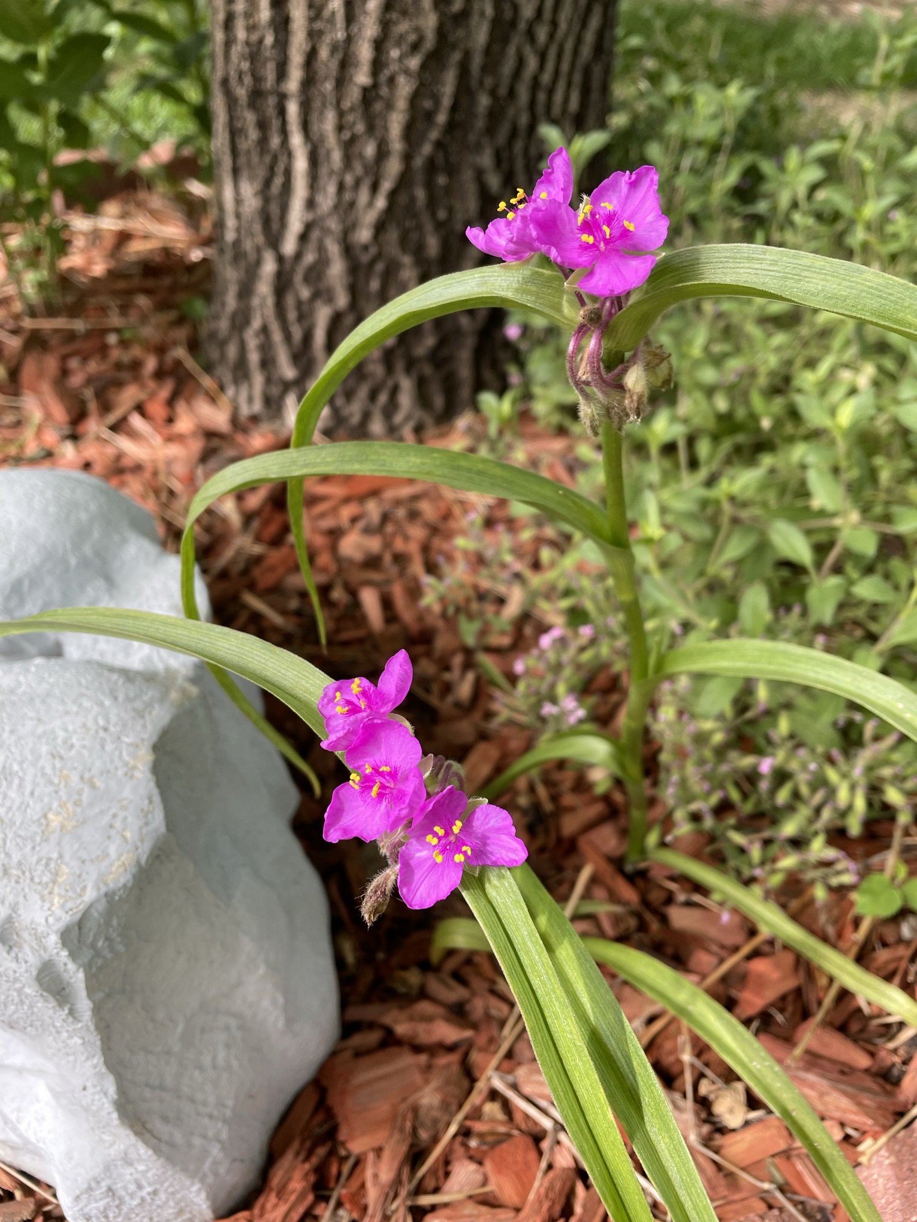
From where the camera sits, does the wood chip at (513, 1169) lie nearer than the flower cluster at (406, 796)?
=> No
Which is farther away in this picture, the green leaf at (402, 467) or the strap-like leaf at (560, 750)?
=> The strap-like leaf
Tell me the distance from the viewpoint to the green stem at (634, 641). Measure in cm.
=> Approx. 40.3 cm
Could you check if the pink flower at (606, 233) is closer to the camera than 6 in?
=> No
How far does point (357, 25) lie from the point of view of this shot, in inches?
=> Approx. 21.8 in
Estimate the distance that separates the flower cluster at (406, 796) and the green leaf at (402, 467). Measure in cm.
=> Approx. 9.4 cm
